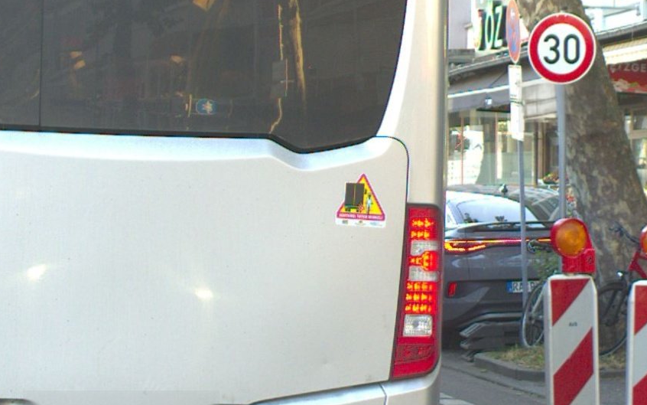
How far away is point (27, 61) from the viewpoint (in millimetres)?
9751

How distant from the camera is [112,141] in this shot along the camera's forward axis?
32.0 ft

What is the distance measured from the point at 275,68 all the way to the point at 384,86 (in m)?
0.41

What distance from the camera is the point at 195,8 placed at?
978 cm

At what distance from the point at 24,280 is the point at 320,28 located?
1444 millimetres

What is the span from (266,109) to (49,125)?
809 millimetres

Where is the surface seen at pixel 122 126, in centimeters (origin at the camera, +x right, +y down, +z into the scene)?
(-75, -28, 975)

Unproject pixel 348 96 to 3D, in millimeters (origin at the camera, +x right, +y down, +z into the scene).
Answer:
(94, -392, 9845)

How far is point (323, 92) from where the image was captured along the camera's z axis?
9.80m

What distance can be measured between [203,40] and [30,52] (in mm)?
645

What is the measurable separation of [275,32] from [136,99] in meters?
0.58

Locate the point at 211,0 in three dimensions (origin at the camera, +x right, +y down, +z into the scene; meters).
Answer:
(-0.42, -0.75, 9.78)

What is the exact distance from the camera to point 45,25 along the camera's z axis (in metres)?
9.76

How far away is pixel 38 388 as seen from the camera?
9.75m

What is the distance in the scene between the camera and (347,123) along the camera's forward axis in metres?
9.86

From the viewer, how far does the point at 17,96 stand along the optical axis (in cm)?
974

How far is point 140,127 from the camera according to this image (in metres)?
9.75

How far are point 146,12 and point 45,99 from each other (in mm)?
494
